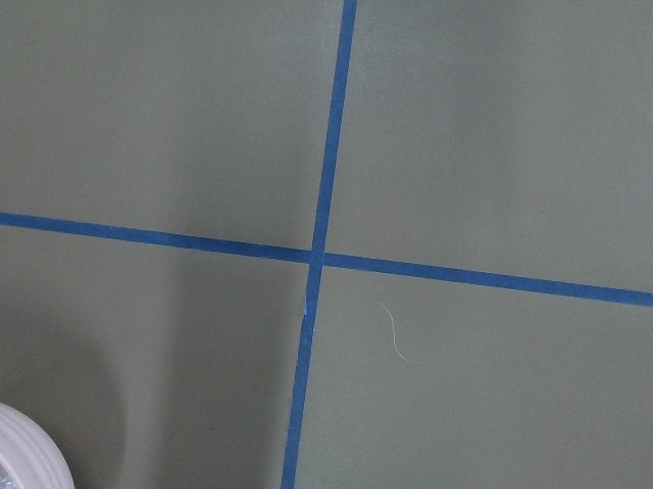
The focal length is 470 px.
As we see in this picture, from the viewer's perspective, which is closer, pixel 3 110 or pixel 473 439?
pixel 473 439

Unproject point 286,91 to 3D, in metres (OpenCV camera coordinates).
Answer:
(-0.032, -0.117, 0.363)

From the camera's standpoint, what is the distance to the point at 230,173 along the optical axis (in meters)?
0.364

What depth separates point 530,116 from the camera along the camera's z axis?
0.354 metres

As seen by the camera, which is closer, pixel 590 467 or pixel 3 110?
pixel 590 467

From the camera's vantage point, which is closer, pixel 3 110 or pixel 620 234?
pixel 620 234

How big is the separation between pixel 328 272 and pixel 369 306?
0.041m

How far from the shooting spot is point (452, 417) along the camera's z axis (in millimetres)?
351

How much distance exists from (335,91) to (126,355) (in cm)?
26.0

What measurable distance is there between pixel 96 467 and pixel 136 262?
0.528ft

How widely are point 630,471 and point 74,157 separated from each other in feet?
1.582

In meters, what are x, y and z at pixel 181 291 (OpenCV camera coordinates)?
(-0.113, 0.038, 0.363)

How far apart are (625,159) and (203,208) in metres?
0.319

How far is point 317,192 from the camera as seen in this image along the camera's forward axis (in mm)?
360

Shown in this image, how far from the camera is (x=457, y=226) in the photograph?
0.354 meters

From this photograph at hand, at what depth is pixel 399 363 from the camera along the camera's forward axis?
0.354m

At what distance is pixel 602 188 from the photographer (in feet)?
1.147

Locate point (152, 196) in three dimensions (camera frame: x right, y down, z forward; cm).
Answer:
(-13.6, -3.6, 36.6)

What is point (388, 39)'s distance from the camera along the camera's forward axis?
361mm

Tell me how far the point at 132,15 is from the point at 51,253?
0.198 m

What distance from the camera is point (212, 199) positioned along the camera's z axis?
1.194 feet
